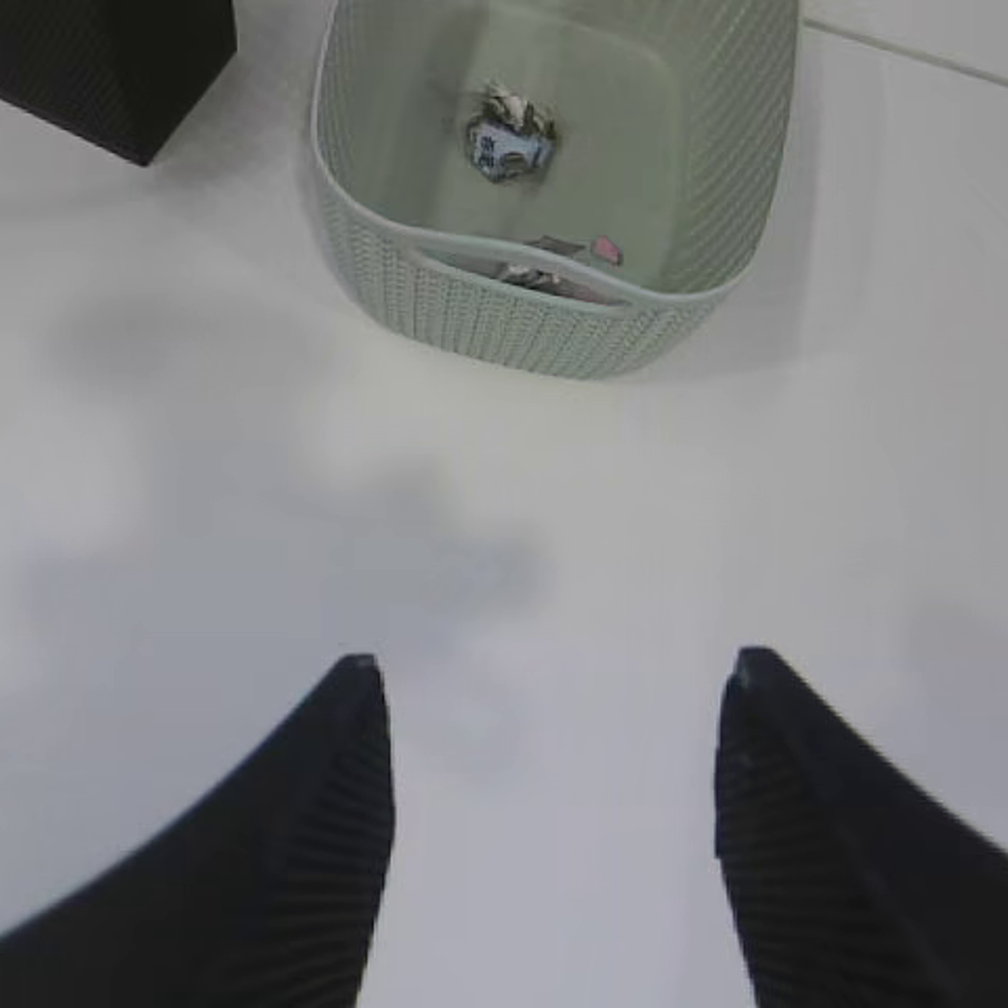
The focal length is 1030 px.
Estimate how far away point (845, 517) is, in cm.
40.3
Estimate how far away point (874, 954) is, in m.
0.072
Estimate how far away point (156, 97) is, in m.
0.385
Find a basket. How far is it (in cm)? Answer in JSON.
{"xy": [666, 93], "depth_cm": 46.2}
